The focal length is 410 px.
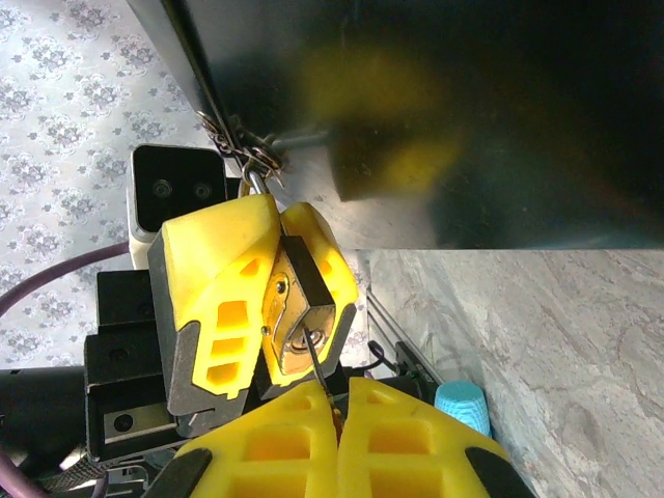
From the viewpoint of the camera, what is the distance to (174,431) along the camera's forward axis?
0.141 metres

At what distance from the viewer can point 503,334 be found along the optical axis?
0.294 metres

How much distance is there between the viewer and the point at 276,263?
10.8 cm

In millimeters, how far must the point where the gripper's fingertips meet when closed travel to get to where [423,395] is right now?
393

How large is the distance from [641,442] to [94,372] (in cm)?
23.2

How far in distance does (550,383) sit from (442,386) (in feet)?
0.370

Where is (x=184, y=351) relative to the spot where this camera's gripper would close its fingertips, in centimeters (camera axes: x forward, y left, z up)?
(1.3, 4.1, 0.9)

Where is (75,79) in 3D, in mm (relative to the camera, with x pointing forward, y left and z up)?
(621, 401, 262)

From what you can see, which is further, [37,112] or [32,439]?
[37,112]

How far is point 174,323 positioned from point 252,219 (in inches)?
1.30

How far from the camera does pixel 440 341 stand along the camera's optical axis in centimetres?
41.7

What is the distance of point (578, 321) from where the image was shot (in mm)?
217

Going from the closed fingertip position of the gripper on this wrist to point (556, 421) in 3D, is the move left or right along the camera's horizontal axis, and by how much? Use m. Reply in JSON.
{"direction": "right", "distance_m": 0.133}

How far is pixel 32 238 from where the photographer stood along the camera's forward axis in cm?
65.2

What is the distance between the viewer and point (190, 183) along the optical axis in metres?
0.165

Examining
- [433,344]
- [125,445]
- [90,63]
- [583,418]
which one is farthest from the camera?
[90,63]

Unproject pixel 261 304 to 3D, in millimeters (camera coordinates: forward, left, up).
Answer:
(109, 19, -15)

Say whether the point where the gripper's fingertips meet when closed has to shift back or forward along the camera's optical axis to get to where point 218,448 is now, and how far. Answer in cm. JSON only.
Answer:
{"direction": "back", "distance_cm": 3.0}

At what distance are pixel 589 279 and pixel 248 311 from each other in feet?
0.596

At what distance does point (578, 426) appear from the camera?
0.224m

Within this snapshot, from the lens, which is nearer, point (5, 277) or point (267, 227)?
point (267, 227)

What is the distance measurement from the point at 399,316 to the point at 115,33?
0.605 m

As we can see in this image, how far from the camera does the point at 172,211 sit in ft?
0.535

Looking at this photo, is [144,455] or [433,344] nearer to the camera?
[144,455]

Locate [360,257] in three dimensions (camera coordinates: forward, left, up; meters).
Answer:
(0.736, -0.048, -0.017)

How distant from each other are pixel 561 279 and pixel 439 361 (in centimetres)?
22.4

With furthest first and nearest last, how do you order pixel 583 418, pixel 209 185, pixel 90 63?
pixel 90 63
pixel 583 418
pixel 209 185
